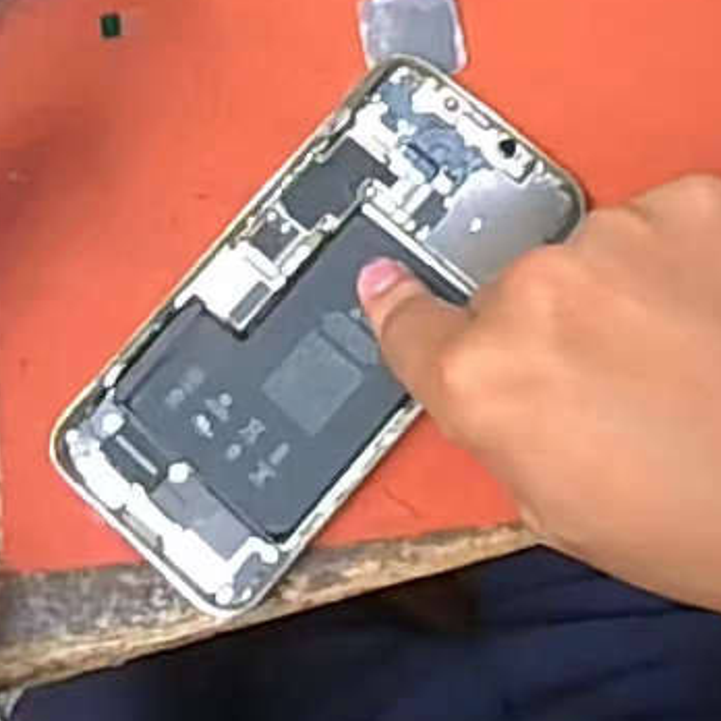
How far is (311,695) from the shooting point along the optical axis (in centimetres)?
53.7

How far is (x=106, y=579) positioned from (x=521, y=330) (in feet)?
0.522

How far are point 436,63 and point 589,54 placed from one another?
46mm

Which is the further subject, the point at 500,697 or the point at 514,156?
the point at 500,697

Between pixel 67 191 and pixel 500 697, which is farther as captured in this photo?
pixel 500 697

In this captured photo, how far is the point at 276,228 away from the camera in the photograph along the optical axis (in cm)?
35.4

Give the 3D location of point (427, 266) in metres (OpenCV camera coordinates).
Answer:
(0.019, -0.027, 0.346)

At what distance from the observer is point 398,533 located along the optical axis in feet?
1.151

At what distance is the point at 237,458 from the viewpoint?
0.347 m

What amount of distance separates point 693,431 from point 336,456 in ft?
0.396

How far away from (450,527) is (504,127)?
0.386ft

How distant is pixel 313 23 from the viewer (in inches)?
14.43

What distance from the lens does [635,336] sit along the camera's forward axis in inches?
10.17

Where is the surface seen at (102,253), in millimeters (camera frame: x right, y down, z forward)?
(-78, -32, 362)

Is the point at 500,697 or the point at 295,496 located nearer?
the point at 295,496

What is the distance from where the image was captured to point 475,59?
1.181 ft

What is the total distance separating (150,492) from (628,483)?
0.148m

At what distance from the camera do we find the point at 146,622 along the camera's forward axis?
13.90 inches

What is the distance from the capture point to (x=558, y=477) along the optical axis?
0.261 metres

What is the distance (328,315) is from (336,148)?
5.0 centimetres

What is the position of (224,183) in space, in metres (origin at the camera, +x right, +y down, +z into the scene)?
(-0.041, -0.054, 0.362)
